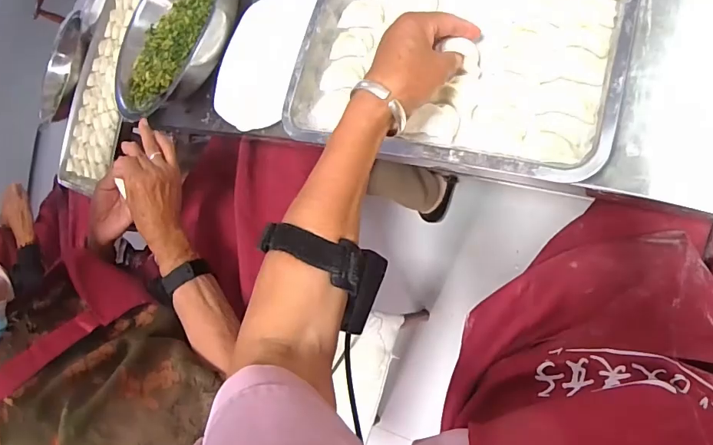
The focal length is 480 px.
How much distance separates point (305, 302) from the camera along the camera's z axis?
1.017 feet

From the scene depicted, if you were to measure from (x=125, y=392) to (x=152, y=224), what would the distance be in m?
0.196

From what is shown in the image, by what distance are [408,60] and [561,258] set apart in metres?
0.238

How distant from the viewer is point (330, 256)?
1.069 ft

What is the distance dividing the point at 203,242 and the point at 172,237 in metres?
0.120

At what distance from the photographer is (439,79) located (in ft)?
1.215

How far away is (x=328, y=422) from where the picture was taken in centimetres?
25.0

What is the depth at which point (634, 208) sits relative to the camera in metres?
0.431

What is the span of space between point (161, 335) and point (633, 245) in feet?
1.712

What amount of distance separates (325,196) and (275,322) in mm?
91

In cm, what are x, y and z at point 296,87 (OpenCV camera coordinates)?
(-7.2, -14.4, 50.4)

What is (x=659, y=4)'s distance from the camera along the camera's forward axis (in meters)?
0.341

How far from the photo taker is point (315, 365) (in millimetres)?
314

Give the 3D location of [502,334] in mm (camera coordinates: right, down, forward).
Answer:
(133, 105, 418)

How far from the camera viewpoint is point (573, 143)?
0.359 metres

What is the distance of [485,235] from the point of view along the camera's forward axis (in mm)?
1001

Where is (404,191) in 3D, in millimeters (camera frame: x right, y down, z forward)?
(91, -59, 900)
